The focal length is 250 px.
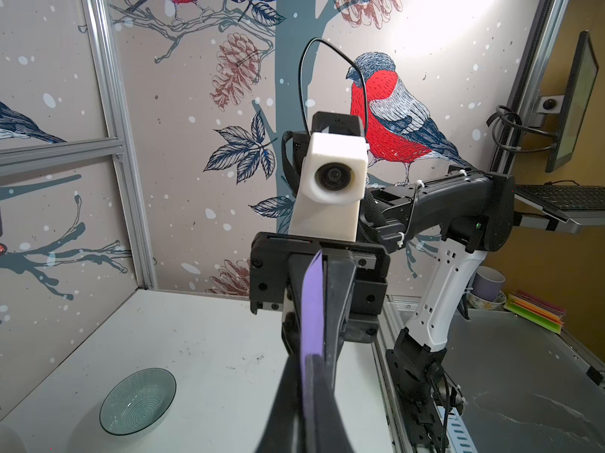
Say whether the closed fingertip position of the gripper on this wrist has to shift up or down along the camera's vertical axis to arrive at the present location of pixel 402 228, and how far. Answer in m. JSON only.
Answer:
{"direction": "up", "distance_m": 0.047}

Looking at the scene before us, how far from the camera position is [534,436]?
489 mm

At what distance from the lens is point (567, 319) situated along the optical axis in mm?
891

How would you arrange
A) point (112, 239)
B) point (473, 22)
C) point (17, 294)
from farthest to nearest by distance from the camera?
point (112, 239) > point (473, 22) > point (17, 294)

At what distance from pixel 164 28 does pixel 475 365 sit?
1.08 m

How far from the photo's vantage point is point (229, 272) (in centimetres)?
85.7

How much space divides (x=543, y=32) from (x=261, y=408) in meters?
0.96

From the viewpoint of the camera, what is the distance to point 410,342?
0.51 meters

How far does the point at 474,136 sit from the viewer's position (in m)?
0.66

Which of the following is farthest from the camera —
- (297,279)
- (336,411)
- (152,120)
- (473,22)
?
(152,120)

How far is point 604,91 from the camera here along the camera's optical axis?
63.2cm

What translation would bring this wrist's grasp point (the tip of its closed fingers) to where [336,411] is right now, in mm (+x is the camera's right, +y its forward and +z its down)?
(7, -27, -2)

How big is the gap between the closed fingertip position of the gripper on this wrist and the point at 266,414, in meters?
0.51

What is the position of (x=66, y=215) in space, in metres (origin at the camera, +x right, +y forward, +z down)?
(-0.561, 0.621, -0.025)

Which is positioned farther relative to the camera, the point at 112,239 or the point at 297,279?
the point at 112,239

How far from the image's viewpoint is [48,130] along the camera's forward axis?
547 millimetres

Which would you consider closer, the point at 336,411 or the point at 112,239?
the point at 336,411

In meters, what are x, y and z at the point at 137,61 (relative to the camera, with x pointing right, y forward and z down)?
(-0.412, 0.639, -0.388)

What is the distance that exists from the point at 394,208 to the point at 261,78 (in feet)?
1.71

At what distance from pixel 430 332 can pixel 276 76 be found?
0.64m

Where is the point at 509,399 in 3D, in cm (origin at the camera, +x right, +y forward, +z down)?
(45.3, 55.1, 35.4)

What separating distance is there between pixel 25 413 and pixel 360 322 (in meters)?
0.68

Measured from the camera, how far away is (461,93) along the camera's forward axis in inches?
24.52

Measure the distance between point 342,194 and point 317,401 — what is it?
0.355 feet

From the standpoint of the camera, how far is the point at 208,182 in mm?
744

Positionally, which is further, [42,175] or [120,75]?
[120,75]

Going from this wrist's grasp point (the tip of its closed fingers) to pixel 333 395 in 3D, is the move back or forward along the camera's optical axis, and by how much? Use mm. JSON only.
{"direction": "back", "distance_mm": 21}
